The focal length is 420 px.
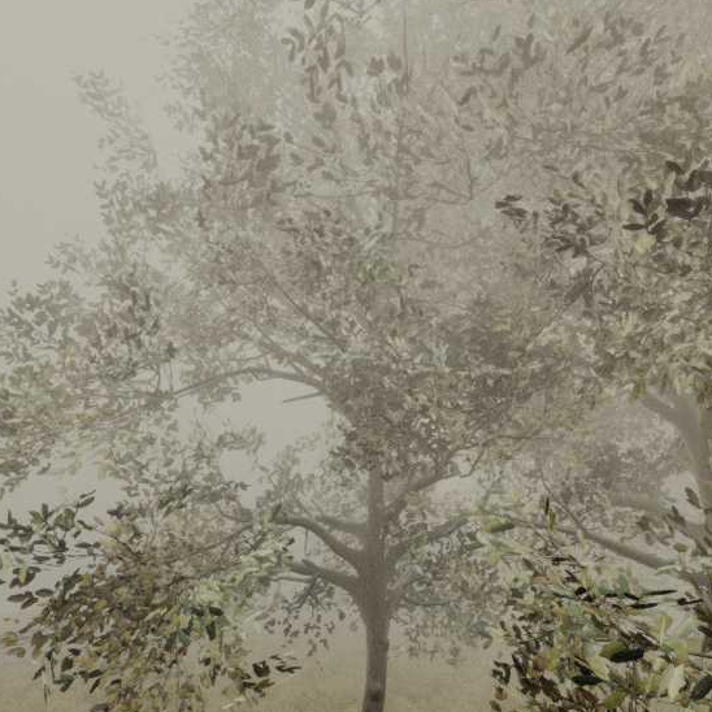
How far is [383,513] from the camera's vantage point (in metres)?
8.08

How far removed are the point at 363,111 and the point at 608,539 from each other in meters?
7.40

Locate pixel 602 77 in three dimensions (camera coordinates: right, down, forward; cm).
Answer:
(552, -621, 932)

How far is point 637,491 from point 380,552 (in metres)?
5.85

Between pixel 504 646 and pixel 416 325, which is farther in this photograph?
pixel 504 646

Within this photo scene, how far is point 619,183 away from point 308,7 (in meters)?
3.97

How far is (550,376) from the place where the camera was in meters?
5.99

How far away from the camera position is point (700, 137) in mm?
4013

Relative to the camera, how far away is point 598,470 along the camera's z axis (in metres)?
7.13

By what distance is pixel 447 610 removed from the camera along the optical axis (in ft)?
39.7

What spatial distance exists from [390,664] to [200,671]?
6.56 meters

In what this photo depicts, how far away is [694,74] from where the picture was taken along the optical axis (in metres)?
3.56

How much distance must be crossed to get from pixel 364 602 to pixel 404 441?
3.42 metres

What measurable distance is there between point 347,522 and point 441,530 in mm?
2437

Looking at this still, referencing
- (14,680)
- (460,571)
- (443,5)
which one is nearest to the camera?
(460,571)

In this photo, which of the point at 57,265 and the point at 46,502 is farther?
the point at 46,502

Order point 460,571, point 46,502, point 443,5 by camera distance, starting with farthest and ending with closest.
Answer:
point 46,502 > point 443,5 > point 460,571

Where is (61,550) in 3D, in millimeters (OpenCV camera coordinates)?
(-3307, 2197, 4716)

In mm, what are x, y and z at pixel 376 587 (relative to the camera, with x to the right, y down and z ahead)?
(402, 4511, 7936)

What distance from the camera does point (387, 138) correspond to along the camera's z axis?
642 cm

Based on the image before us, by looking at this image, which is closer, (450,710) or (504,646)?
(450,710)

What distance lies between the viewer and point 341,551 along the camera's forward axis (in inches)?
318
